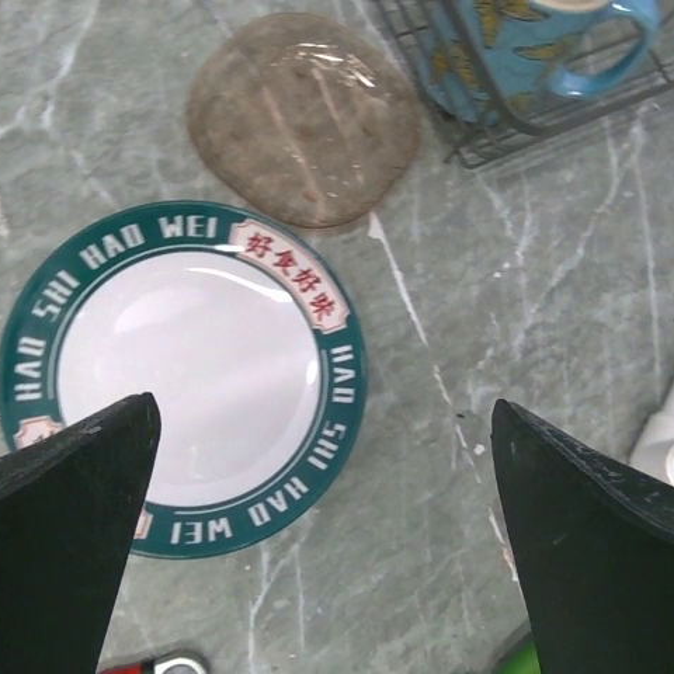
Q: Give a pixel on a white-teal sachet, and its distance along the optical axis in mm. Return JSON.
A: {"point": null, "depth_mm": null}
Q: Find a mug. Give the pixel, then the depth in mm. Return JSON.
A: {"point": [513, 49], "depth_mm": 333}
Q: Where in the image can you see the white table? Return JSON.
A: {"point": null}
